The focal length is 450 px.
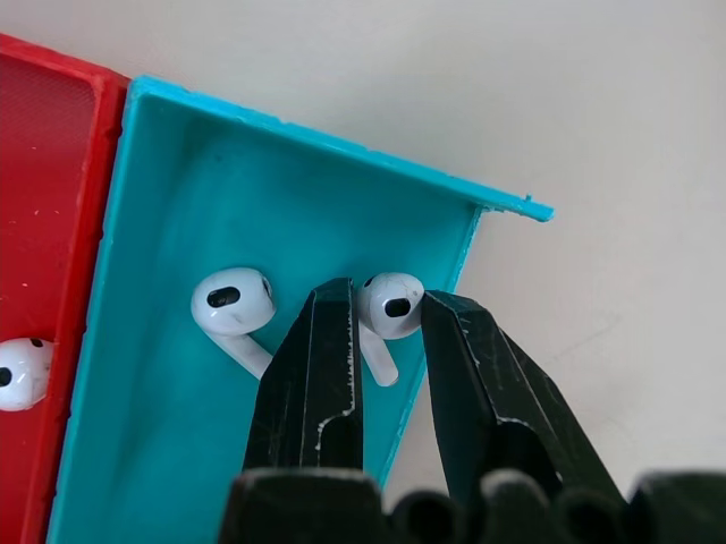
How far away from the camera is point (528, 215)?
3.04 inches

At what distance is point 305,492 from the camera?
0.151ft

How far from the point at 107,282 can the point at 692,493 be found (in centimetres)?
8.5

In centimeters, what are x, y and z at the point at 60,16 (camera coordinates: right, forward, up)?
(-5.8, 8.7, 5.0)

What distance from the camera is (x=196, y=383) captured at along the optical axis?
10.9 centimetres

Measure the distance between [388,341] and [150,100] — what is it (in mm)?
76

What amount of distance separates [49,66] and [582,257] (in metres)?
0.12

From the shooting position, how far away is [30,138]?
0.287ft

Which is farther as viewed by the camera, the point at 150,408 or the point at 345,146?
the point at 150,408

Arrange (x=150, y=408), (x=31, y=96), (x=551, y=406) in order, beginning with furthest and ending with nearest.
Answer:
(x=150, y=408) → (x=31, y=96) → (x=551, y=406)

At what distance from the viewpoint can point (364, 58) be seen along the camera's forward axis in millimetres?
99

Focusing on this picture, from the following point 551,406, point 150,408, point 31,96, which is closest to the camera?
point 551,406

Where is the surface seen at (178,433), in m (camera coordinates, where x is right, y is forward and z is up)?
(-0.045, 0.112, -0.041)

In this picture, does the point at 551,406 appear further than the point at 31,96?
No

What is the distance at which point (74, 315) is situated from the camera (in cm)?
7.6

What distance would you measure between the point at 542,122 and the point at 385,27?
0.144ft

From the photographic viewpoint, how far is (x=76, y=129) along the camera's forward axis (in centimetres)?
8.9

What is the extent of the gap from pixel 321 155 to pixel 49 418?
73 mm

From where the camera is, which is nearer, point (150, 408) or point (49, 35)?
point (49, 35)

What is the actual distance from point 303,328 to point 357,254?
3.4 cm

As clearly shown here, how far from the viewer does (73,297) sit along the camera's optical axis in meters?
0.07

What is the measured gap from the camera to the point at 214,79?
9.5 cm

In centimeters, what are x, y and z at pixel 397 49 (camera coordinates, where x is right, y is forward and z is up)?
(0.9, 9.9, 4.9)
